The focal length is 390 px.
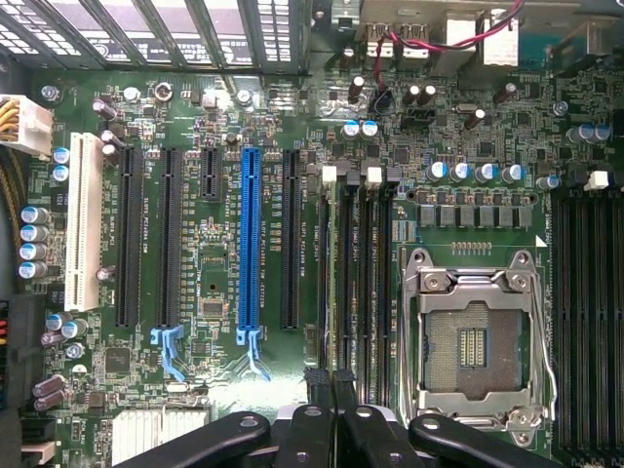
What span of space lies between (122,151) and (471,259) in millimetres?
188

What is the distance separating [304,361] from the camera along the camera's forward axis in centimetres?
19.7

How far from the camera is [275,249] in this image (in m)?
0.199

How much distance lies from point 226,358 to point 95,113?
5.68 inches

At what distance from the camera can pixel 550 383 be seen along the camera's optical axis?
0.198 metres

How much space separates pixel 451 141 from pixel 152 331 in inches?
7.12

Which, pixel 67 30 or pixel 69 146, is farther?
pixel 69 146

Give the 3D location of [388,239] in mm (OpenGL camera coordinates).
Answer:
(40, 0, -199)

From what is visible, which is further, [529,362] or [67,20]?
[529,362]

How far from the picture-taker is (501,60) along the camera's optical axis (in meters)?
0.177

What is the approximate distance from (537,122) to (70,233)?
24.8cm

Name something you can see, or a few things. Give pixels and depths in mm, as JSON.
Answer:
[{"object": "empty CPU socket", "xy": [473, 342], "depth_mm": 198}, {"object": "ram", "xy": [329, 273], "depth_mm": 197}]

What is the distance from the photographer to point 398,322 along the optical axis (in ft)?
0.651

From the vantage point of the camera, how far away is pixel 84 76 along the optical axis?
198mm

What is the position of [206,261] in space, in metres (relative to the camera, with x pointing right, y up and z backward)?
(-0.054, -0.012, -0.198)

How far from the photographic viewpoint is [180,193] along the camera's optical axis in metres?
0.198

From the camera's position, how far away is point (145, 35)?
0.171 meters
